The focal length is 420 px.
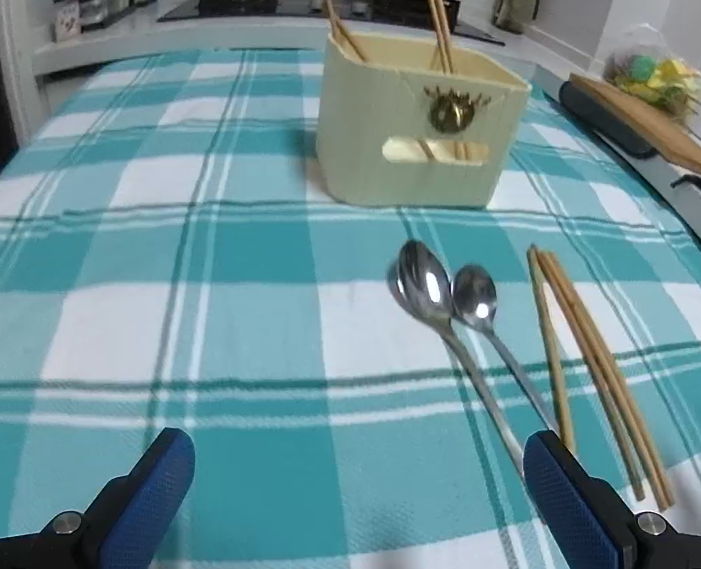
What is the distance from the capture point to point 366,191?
344 millimetres

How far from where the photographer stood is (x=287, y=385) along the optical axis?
224 mm

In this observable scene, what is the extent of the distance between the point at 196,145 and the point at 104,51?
0.463 m

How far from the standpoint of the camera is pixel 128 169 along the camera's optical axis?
0.363 m

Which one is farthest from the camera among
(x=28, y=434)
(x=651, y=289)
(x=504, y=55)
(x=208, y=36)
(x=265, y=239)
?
(x=504, y=55)

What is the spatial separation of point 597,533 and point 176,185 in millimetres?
376

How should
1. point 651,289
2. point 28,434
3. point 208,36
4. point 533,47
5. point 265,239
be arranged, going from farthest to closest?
point 533,47, point 208,36, point 651,289, point 265,239, point 28,434

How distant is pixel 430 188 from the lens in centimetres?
35.2

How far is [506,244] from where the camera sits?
34.5cm

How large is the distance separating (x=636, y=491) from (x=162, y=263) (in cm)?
34.8

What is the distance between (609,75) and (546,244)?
2.794ft

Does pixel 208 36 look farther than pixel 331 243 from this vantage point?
Yes

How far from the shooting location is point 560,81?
0.688 m

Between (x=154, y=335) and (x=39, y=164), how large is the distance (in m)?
0.309

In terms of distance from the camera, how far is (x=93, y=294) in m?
0.250

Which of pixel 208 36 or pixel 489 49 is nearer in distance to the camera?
pixel 208 36

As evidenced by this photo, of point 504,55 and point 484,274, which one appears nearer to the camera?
point 484,274

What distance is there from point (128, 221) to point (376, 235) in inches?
7.89

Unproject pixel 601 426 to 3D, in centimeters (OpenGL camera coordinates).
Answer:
(16.1, -8.8, -22.5)

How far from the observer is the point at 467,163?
0.342 meters

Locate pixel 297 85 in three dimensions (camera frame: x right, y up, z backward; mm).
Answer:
(-75, 284, -555)

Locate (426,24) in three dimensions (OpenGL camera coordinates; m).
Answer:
(0.168, 0.596, -0.826)

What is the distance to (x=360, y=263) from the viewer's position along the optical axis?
0.302 metres
